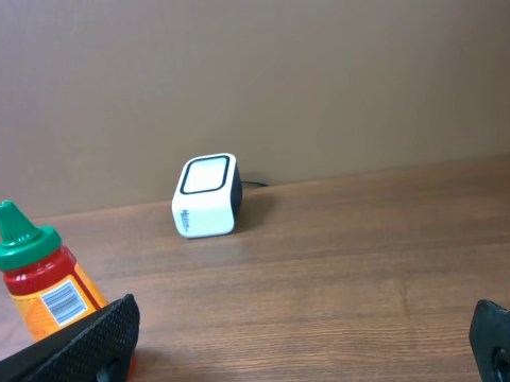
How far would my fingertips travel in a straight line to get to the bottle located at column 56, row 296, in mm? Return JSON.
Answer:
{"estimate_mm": 244}
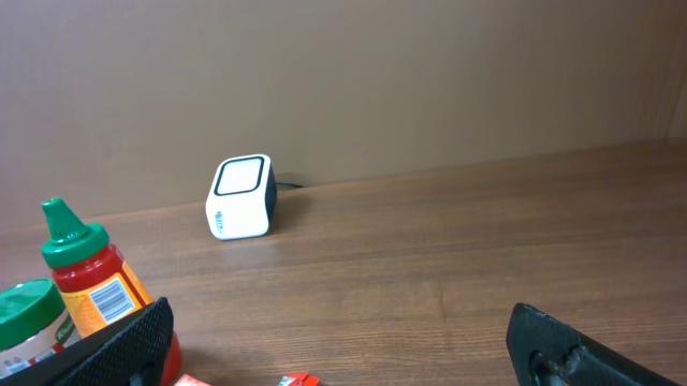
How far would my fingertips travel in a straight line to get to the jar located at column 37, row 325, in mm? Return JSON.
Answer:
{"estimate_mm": 330}
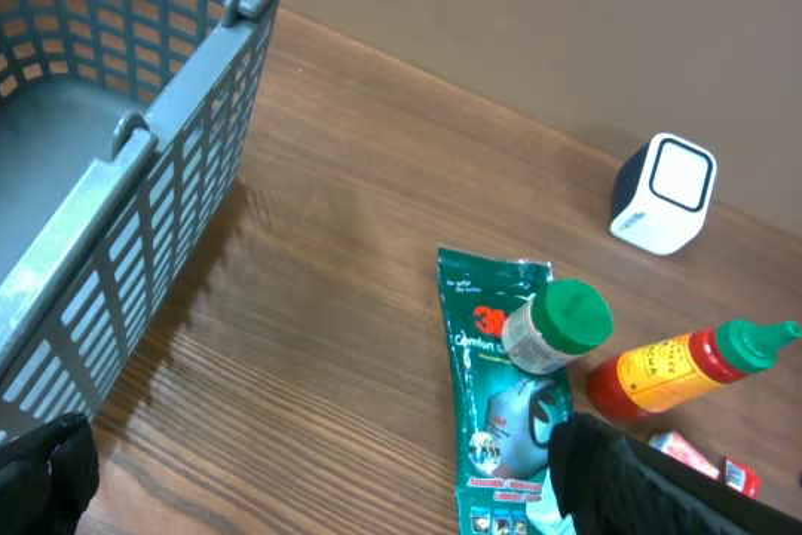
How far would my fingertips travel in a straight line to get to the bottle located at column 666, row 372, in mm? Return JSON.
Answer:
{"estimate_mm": 428}
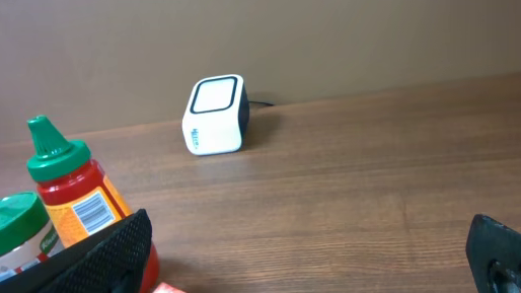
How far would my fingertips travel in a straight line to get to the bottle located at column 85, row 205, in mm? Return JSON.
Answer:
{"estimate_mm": 240}
